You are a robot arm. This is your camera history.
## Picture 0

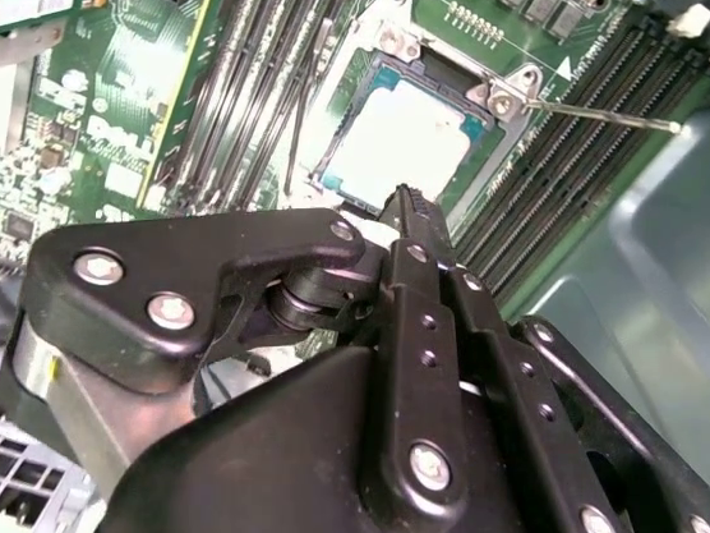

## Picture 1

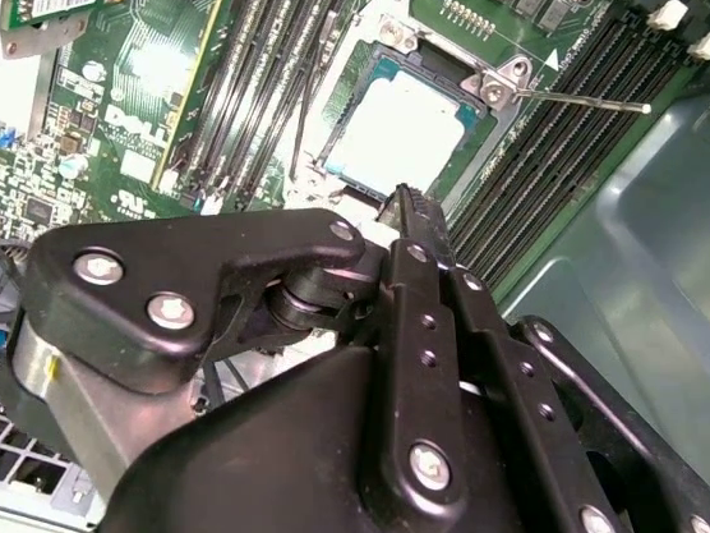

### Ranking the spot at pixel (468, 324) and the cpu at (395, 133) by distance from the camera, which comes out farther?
the cpu at (395, 133)

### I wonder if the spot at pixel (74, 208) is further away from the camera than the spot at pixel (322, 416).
yes

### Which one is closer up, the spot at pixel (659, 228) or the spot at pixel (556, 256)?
the spot at pixel (659, 228)

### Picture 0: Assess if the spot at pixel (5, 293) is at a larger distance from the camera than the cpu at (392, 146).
yes

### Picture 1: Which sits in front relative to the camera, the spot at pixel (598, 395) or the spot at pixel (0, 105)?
the spot at pixel (598, 395)

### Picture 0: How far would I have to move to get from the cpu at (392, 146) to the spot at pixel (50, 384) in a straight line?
14.6 cm

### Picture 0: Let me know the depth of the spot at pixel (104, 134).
20.5 cm

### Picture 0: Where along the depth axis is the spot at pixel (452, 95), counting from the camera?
18.6 cm

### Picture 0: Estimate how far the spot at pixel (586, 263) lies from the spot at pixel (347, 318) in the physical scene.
13.9 cm

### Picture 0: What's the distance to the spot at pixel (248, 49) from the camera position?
18.1 cm

